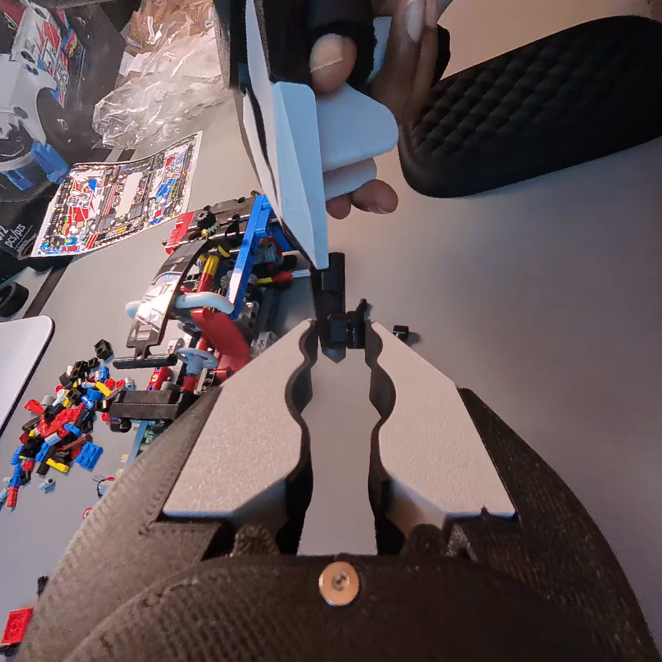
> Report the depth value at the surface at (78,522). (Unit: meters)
0.225 meters
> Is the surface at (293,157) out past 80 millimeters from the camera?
Yes
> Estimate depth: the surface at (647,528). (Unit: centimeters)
12.2 centimeters
